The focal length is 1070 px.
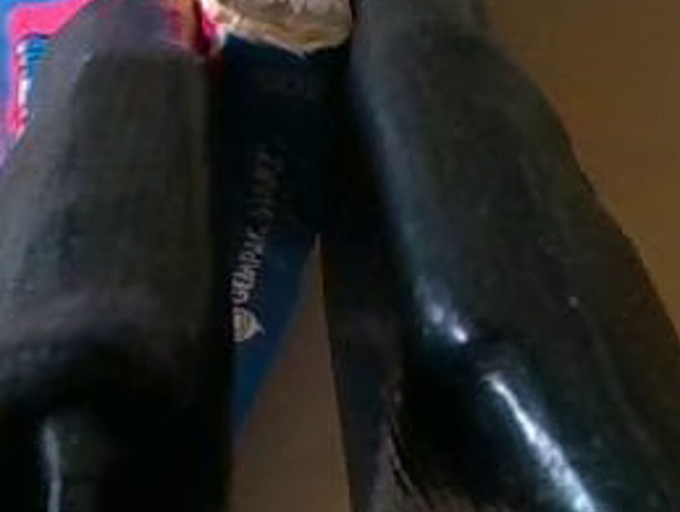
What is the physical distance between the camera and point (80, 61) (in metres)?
0.07

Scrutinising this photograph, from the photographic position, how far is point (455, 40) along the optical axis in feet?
0.23

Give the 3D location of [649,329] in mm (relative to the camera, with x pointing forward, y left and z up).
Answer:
(63, -18, -4)

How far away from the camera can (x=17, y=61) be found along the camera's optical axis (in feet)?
0.47

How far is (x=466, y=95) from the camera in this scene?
0.07 m

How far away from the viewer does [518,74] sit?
70mm

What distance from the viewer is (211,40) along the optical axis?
0.07 m

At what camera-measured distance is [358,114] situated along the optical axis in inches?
2.75

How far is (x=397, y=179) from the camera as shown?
0.210ft

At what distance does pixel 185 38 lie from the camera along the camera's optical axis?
7.0 centimetres
